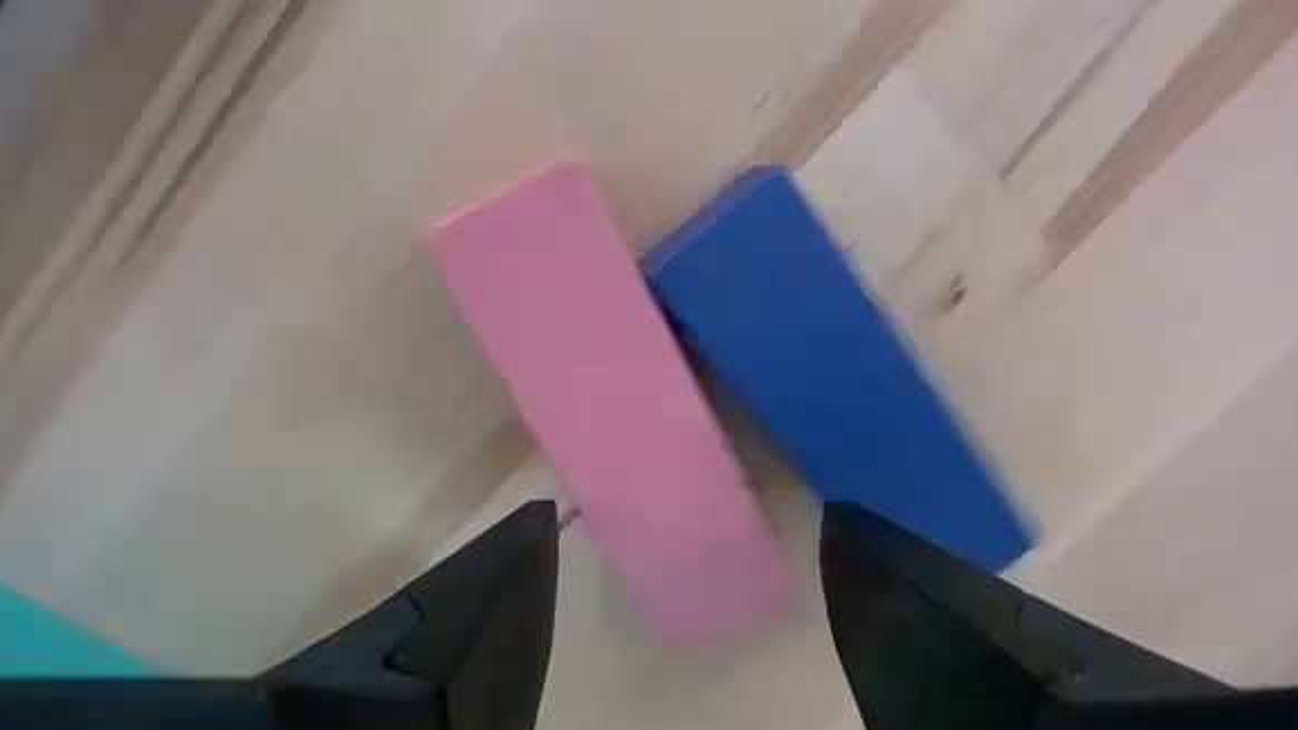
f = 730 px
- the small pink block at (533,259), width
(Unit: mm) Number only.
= 22
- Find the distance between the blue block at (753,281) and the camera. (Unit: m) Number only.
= 0.097
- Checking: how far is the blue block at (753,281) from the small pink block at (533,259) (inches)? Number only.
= 1.1
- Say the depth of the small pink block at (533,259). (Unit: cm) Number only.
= 9.2
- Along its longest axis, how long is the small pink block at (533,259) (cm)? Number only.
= 6.9
